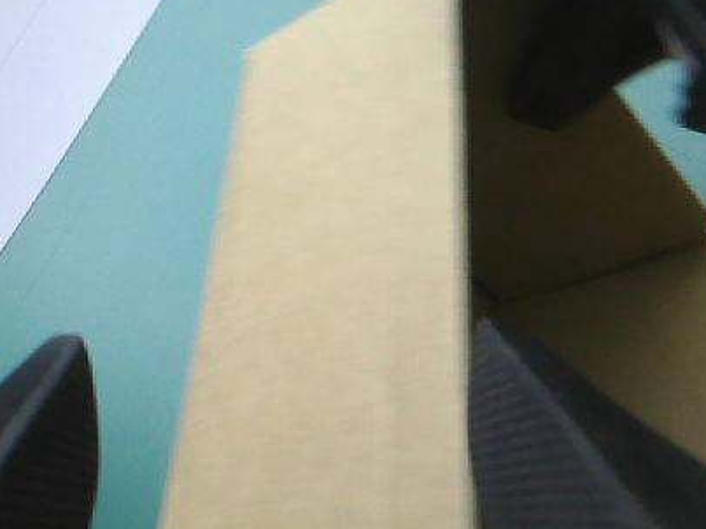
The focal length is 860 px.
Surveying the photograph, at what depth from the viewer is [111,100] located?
0.66 meters

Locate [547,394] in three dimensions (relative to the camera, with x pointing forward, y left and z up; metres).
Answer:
(0.098, -0.021, -0.014)

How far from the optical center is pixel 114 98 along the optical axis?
2.171 ft

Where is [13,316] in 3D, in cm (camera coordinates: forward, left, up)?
(60.6, 24.1, -3.7)

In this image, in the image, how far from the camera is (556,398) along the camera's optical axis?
9.8 cm

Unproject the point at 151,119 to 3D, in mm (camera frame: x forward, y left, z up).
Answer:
(629, 150, 107)

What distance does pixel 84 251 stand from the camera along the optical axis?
1.975 feet

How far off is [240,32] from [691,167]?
1.104 ft

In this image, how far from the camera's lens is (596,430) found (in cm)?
9.2

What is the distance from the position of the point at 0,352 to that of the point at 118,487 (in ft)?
0.53

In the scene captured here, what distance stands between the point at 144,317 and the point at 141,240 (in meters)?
0.06

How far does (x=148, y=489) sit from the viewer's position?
0.49 meters

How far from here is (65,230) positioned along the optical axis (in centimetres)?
62.1

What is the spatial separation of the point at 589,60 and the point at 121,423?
0.36 metres

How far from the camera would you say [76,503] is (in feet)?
0.36

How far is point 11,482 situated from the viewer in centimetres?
8.8

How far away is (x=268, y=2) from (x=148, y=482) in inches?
13.49
